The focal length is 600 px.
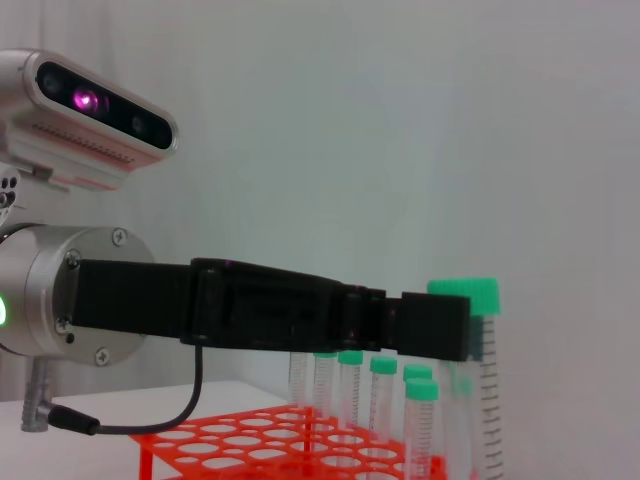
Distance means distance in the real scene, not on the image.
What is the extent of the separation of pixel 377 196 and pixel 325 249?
10.2cm

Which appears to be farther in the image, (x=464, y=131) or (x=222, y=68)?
(x=222, y=68)

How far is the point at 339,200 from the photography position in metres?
0.703

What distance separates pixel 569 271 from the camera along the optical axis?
0.499 m

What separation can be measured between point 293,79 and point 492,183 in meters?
0.329

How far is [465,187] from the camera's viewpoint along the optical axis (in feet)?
1.888

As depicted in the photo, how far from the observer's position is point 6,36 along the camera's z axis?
1216 millimetres

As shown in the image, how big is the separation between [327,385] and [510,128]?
0.277m

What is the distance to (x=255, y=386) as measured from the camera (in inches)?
33.33

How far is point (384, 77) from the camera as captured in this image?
0.658 metres

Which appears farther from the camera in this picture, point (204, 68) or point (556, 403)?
point (204, 68)

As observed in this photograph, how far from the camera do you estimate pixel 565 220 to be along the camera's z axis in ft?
1.646

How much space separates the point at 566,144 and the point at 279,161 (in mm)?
388

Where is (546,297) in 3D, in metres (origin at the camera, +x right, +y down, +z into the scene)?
(0.185, 0.047, 0.512)

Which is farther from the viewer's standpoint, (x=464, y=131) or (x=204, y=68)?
(x=204, y=68)

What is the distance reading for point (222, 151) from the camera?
0.888 meters

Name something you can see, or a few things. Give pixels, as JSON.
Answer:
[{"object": "test tube rack", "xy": [231, 441]}]

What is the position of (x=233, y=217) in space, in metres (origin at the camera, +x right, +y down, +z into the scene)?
(-0.133, -0.034, 0.863)
